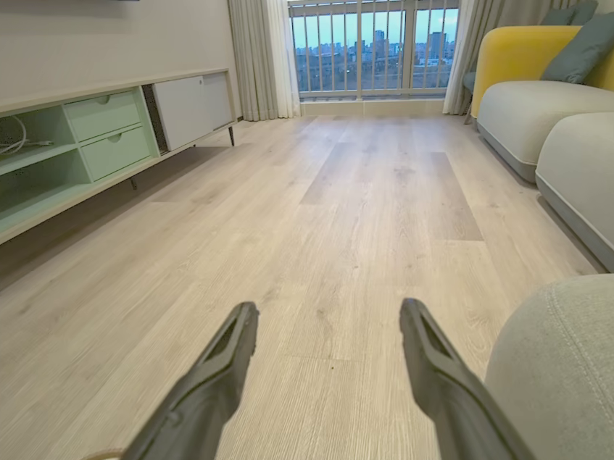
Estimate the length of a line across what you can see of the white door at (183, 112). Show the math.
Actual size: about 32.5 cm
Edge pixels: (177, 80), (190, 141)
Apparent size = sqrt((190 - 177)^2 + (141 - 80)^2) = 62 px
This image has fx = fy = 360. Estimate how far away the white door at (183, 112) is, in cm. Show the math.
Depth = focal length * actual size / apparent size = 360 * 32.5 / 62 = 188.7 cm
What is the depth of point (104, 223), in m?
1.585
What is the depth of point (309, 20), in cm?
353.6
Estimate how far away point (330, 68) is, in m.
3.725
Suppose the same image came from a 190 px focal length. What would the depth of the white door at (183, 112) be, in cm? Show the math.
Depth = focal length * actual size / apparent size = 190 * 32.5 / 62 = 99.6 cm
